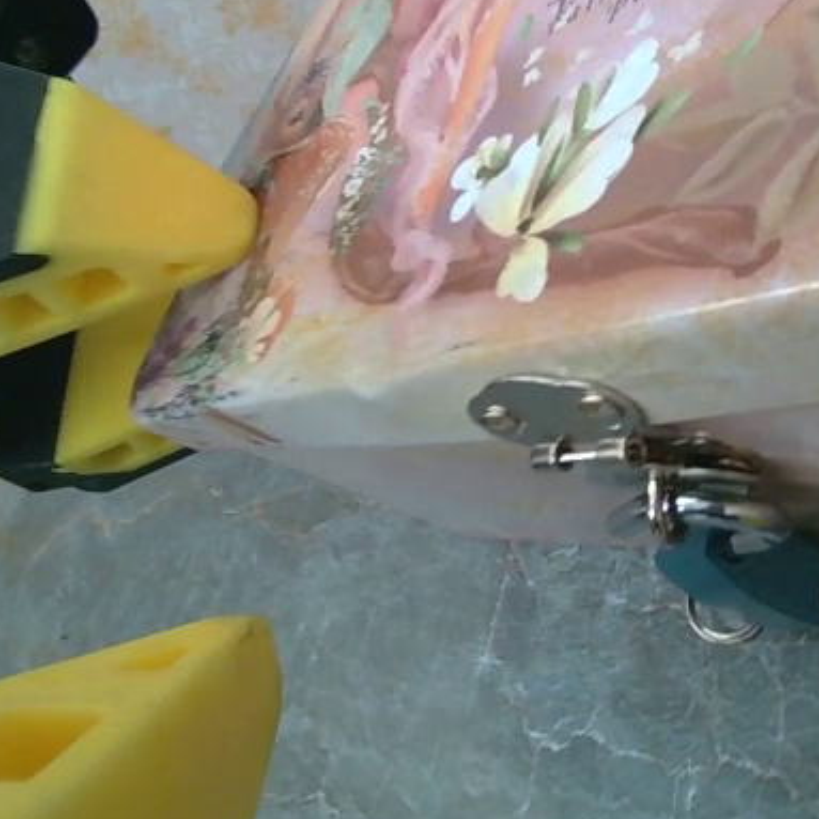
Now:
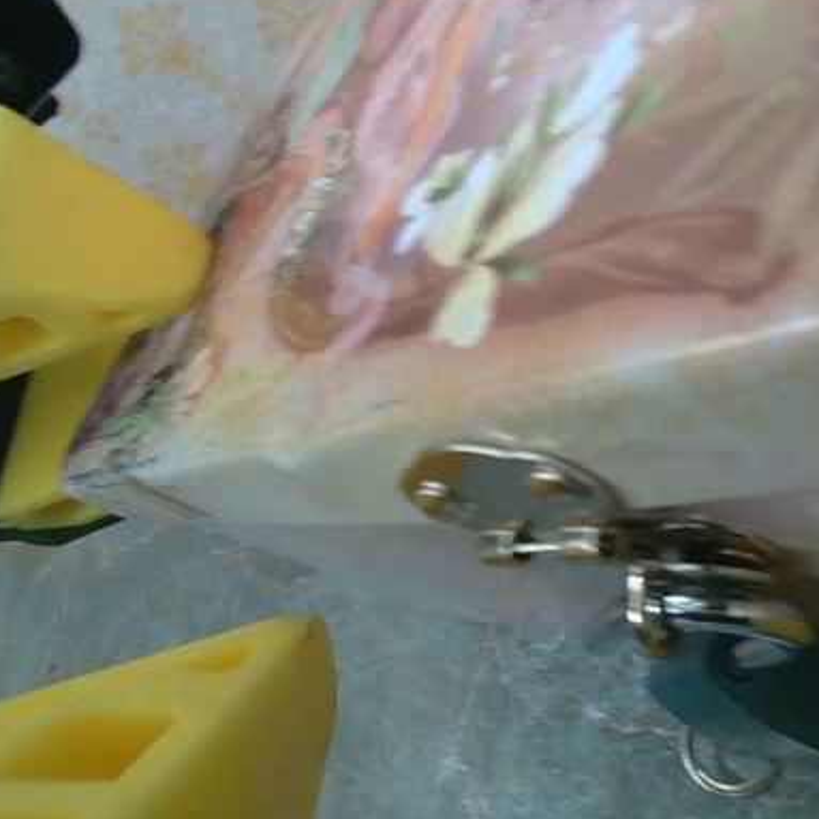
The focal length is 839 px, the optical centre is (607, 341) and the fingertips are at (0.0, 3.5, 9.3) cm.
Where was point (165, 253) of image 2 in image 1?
[221, 211]
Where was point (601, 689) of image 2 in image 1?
[620, 579]
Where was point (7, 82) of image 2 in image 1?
[26, 63]
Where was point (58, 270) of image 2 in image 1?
[130, 223]
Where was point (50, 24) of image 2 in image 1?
[73, 10]
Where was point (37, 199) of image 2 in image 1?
[106, 161]
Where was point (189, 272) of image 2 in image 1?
[242, 229]
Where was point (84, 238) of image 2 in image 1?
[148, 194]
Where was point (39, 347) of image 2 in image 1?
[112, 297]
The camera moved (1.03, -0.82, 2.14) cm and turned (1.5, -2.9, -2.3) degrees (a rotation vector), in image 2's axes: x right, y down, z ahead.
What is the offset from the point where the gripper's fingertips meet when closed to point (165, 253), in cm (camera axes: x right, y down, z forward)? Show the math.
Match in image 1: (221, 211)
Lens distortion: small
With the camera's turn undone = (221, 211) rotated by (-1.5, 2.9, 2.3) degrees = (278, 222)
Parallax in x = 278 - 165 = 113 px
Pixels from centre = 278 - 607 = -329 px
Depth = (focal length · move right - pixels from centre · move ahead) / parallax = (839 · 1.03 - (-329) · 2.14) / 113 = (864.17 - (-704.06)) / 113 = 1568.23 / 113 = 13.9 cm
Right of the camera = (x - centre x) · depth / focal length = (165 - 607) · 13.9 / 839 = -7.3 cm
Down from the camera = (y - centre y) · depth / focal length = (253 - 341) · 13.9 / 839 = -1.5 cm
Offset = (right, down, depth) - fingertips = (-7.3, -1.5, 13.9) - (0.0, 3.5, 9.3) = (-7.3, -5.0, 4.6) cm
If I closed now, would that point be between the fingertips? no
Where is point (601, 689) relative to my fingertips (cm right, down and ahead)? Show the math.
Match in image 1: (620, 579)
Lens distortion: small
With the camera's turn undone = (620, 579) rotated by (-1.5, 2.9, 2.3) degrees = (653, 605)
Parallax in y = 605 - 689 = -84 px
Pixels from centre = 605 - 341 = 264 px
Depth = (focal length · move down - pixels from centre · move ahead) / parallax = (839 · (-0.82) - 264 · 2.14) / (-84) = (-687.98 - 564.96) / (-84) = -1252.94 / (-84) = 14.9 cm
Right of the camera = (x - centre x) · depth / focal length = (601 - 607) · 14.9 / 839 = -0.1 cm
Down from the camera = (y - centre y) · depth / focal length = (689 - 341) · 14.9 / 839 = 6.2 cm
Offset = (right, down, depth) - fingertips = (-0.1, 6.2, 14.9) - (0.0, 3.5, 9.3) = (-0.1, 2.7, 5.6) cm
If I closed now, would that point be between the fingertips? no
